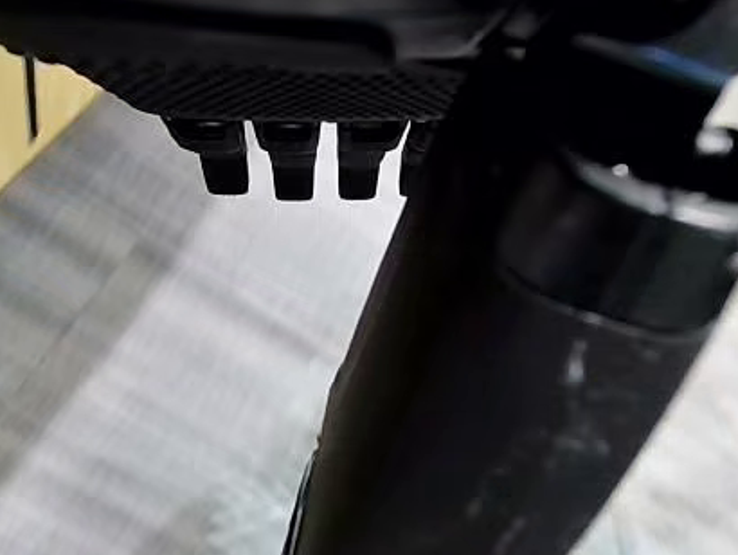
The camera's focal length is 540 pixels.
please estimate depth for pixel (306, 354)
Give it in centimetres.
I'd estimate 75.6 cm.
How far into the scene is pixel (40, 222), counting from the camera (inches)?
That's 26.2 in.
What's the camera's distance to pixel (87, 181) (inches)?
That's 28.1 in.
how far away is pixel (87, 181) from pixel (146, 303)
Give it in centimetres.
I get 19.1 cm.
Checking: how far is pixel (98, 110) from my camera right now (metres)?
0.764 m or so.
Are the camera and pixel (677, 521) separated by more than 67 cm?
Yes
